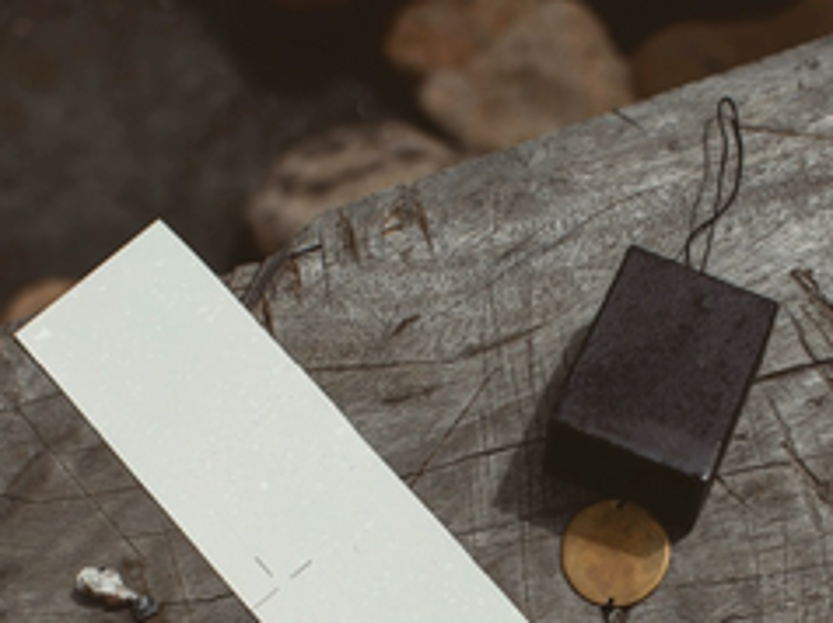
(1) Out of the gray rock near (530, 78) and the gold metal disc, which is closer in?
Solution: gold metal disc
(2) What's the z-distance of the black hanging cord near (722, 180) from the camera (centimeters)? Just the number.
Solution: 35.5
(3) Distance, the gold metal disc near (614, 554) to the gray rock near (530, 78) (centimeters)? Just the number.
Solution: 24.2
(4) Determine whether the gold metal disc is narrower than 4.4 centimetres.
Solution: yes
